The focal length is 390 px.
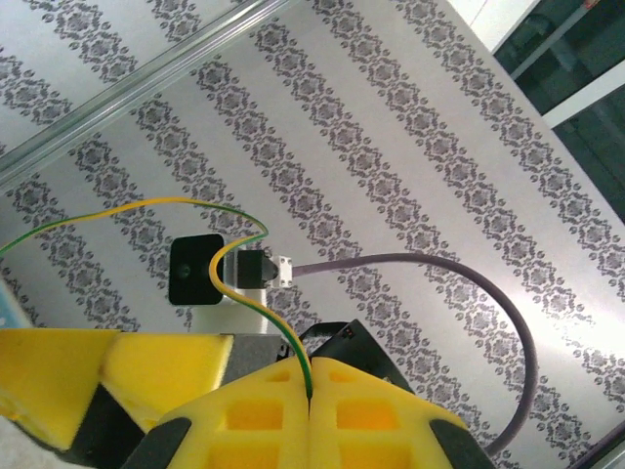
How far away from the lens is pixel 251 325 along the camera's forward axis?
0.222 m

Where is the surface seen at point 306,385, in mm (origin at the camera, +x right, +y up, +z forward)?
(0, -29, 76)

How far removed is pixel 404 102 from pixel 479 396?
554mm

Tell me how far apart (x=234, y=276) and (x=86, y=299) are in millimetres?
584

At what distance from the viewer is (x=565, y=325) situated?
69.3 centimetres

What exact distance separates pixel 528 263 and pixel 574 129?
3043 millimetres

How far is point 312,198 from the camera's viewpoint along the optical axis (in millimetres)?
706

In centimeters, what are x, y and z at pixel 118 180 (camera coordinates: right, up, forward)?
(-34.4, 10.6, 70.3)

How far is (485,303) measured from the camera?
2.276 ft

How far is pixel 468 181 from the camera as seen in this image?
2.335ft

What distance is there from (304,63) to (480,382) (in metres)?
0.671

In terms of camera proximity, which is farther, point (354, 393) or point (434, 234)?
point (434, 234)

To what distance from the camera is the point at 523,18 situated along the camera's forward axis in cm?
192.4

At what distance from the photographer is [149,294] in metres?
0.684

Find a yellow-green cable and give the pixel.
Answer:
(200,202)

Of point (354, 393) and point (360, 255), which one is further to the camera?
point (360, 255)

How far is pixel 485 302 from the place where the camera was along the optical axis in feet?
2.277
